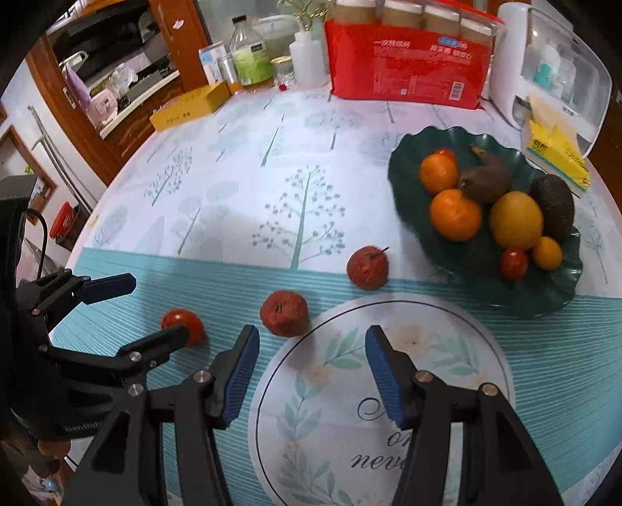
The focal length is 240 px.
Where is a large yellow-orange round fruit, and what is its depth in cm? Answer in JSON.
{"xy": [454, 215], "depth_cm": 15.1}
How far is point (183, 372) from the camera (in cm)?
16.0
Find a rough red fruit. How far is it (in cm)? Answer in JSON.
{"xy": [368, 266], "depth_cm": 15.5}
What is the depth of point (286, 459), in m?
0.123
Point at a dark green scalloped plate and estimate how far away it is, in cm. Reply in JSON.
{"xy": [480, 278], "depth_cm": 15.1}
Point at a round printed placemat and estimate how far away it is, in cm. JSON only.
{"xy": [325, 441], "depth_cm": 12.7}
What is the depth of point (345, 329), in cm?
16.2
